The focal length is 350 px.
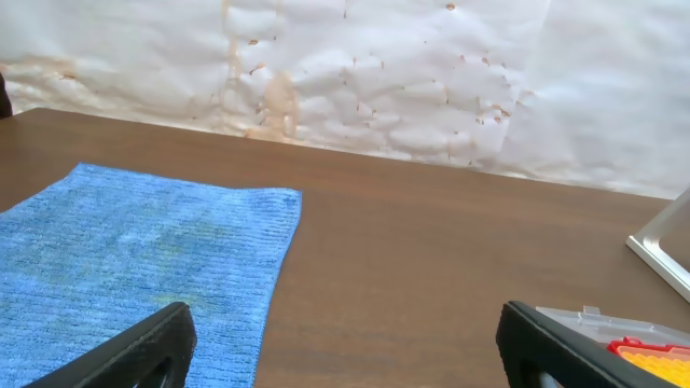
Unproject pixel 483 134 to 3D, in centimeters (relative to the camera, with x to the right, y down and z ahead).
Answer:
(24.5, -10.2, 58.5)

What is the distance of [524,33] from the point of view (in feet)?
1.698

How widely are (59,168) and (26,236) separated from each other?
0.140 metres

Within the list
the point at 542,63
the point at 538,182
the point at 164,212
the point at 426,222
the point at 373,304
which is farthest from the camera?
the point at 538,182

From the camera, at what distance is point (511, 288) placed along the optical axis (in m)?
0.365

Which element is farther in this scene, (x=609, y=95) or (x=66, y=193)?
(x=609, y=95)

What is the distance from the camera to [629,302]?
37.1cm

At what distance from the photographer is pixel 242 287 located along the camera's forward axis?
31.1cm

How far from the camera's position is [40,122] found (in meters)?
0.536

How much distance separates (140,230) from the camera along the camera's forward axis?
0.357 meters

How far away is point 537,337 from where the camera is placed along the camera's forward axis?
7.3 cm

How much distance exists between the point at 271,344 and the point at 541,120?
547 mm

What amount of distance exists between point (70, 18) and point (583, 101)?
81.4 centimetres

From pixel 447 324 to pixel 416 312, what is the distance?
0.029 meters

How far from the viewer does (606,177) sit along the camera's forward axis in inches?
24.10

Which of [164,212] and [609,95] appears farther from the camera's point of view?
[609,95]

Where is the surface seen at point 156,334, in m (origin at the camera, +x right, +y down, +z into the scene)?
(-0.043, 0.033, 0.083)

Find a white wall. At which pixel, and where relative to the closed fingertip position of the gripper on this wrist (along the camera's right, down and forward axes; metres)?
[432, 87], offset (0.152, -0.207, 0.459)
